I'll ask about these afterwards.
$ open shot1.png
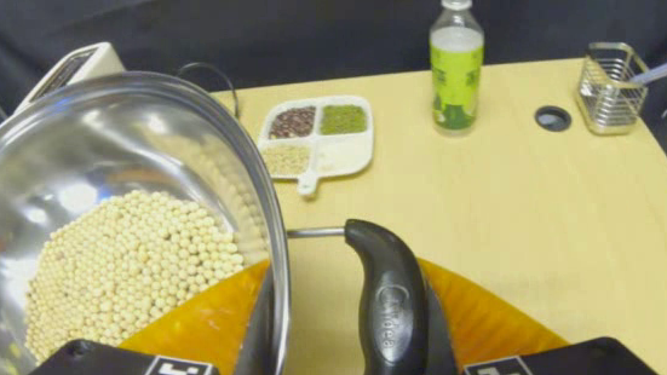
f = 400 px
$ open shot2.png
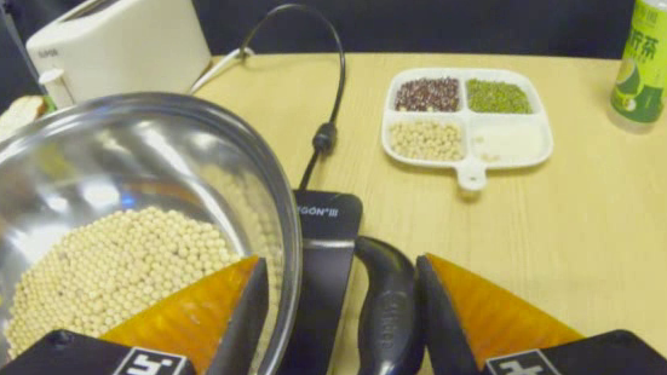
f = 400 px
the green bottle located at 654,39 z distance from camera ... 23 cm.
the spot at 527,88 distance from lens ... 36 cm.
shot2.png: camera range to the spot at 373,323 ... 13 cm.
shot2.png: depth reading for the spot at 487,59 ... 43 cm.
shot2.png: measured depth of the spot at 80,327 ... 18 cm.
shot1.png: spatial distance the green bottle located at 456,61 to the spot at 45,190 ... 42 cm.
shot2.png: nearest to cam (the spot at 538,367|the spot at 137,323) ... The spot at 538,367.
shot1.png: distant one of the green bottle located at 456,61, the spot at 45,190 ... The green bottle located at 456,61.
